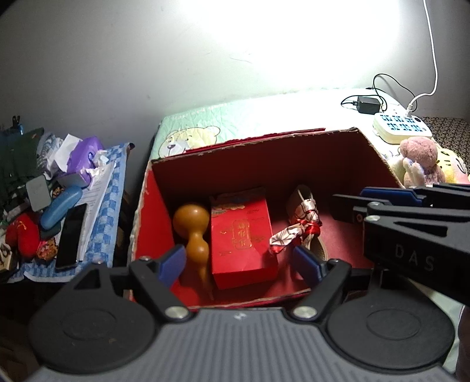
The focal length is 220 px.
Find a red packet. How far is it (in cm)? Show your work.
Location: (240, 224)
Opposite edges: (211, 244), (271, 232)
Size in pixels = sqrt((271 - 211)**2 + (244 - 232)**2) = 61 px
Actual size ~ 7.9 cm
Distance from the camera = focal length * actual size / size in pixels = 220 * 7.9 / 61 = 28.5 cm
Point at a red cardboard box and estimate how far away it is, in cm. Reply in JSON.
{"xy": [333, 162], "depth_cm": 31.2}
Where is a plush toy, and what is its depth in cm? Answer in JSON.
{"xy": [418, 151], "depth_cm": 25.6}
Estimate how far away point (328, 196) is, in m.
0.357
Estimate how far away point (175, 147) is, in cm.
50.2
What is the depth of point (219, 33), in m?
0.457
